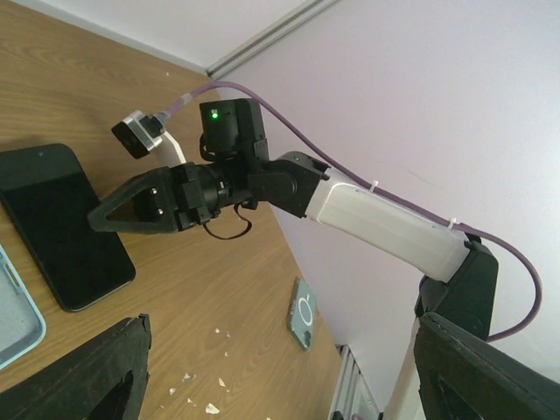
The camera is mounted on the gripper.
**Question:** Give the distance from the end effector fingertips to the case near [22, 321]. Give it in cm.
**Answer:** ~25.0 centimeters.

**Question:** Where does the black phone near [47, 194] sit laterally compared with the fingertips (cm)?
**Answer:** Left 20.8 centimeters.

**Question:** Tell me whether the jaws would still fall short of the black phone near [47, 194] once pushed 30 centimeters along their axis. Write 1 for yes and 0 for no.
**Answer:** 0

